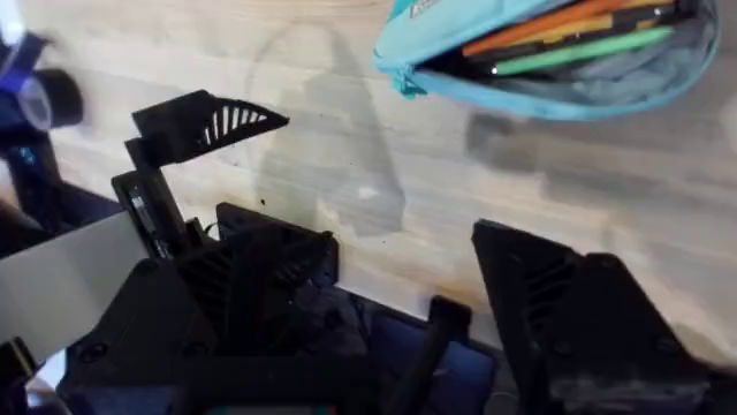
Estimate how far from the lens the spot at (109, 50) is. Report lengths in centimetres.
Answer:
60.9 centimetres
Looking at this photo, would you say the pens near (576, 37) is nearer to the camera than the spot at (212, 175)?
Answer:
yep
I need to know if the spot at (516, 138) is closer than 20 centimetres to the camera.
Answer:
nope
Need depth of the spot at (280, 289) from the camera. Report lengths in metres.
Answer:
0.331 metres
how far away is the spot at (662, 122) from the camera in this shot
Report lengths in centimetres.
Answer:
31.3 centimetres
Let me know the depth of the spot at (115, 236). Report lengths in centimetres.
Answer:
27.4 centimetres
